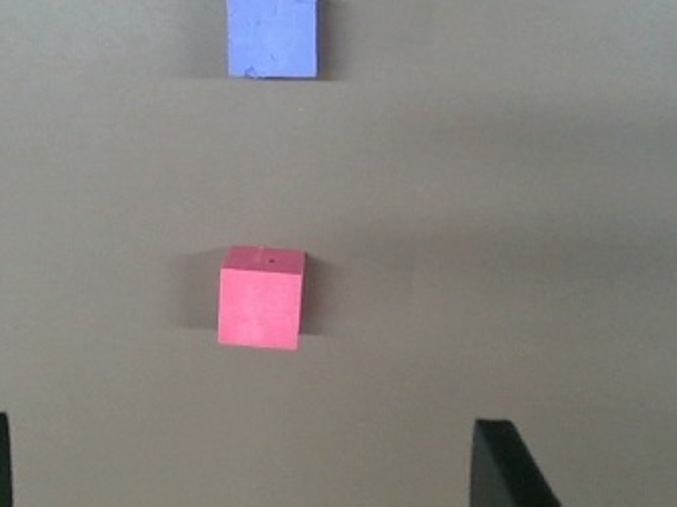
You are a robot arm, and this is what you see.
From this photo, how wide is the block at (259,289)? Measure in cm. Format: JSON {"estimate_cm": 5.8}
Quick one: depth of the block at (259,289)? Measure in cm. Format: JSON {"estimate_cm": 57.7}
